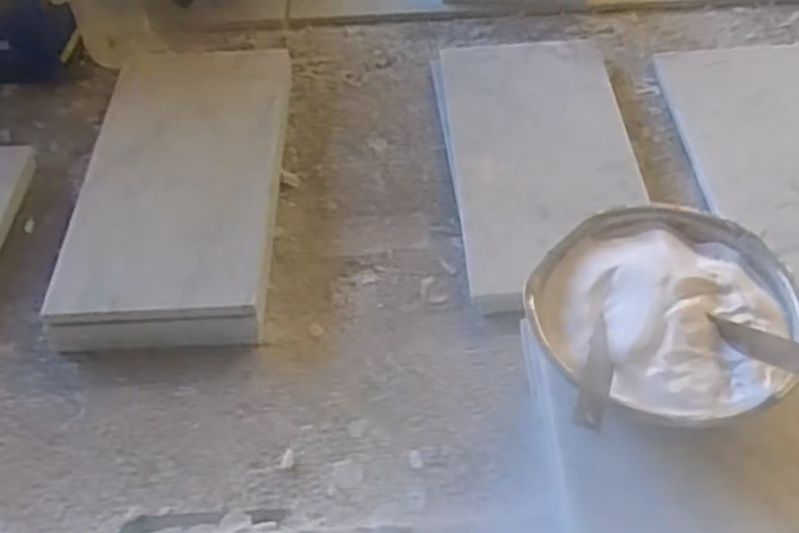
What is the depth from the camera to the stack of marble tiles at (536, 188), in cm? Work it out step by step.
Opposite edges: (474, 46), (517, 311)
Real size across the line of sight ≈ 22.5 cm
Size in pixels = √((517 - 474)² + (311 - 46)²) = 268 px
Focal length ≈ 840 px
Depth = focal length · real size / size in pixels = 840 · 22.5 / 268 = 70.5 cm
